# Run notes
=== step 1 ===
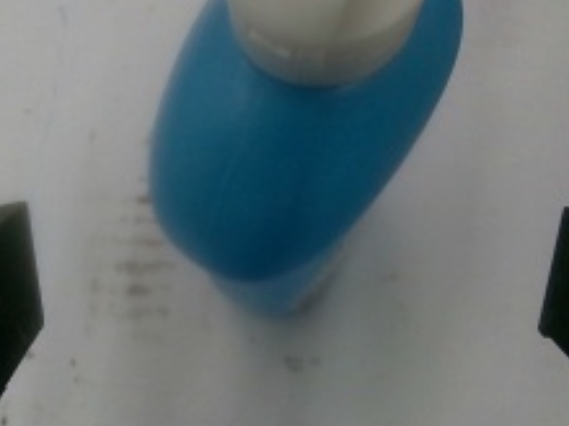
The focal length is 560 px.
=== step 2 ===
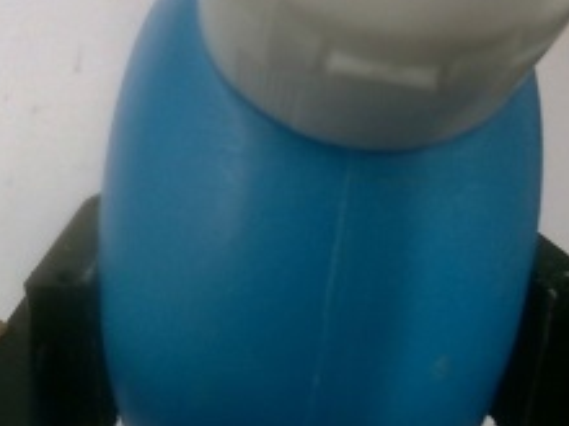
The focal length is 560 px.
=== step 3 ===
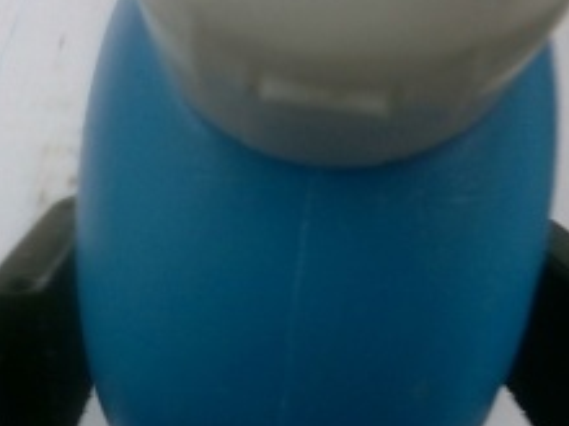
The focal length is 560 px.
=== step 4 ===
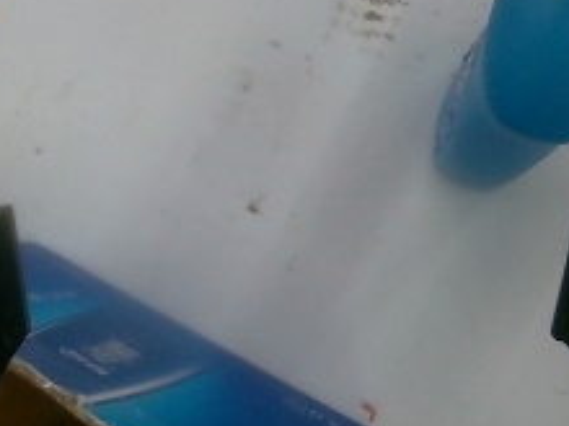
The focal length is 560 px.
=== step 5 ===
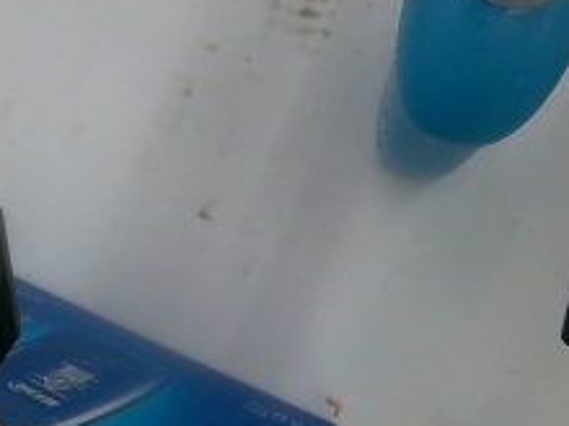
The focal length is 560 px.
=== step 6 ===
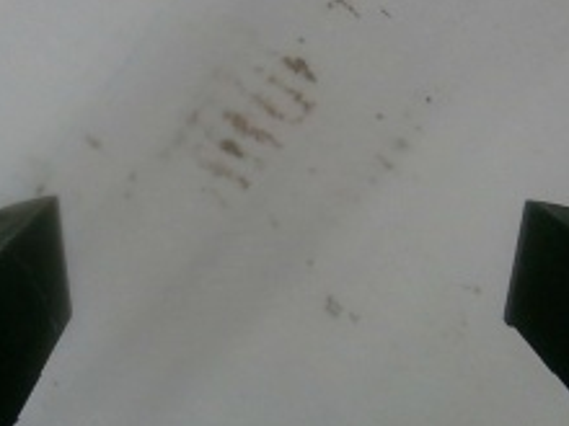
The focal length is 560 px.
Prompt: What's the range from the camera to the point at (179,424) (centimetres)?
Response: Approximately 23.9 cm

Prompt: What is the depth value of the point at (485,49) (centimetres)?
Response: Approximately 24.7 cm

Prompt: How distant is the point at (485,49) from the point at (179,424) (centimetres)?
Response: Approximately 20.7 cm

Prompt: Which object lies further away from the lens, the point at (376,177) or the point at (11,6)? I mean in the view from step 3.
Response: The point at (11,6)

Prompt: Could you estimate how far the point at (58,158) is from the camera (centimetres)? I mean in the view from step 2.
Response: Approximately 23.6 cm

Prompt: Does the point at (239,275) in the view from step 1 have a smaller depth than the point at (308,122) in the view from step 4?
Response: Yes

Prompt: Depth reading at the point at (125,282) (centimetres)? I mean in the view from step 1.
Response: Approximately 26.5 cm

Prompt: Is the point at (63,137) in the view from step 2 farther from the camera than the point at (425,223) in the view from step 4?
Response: No

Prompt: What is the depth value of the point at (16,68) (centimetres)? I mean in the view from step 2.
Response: Approximately 24.9 cm

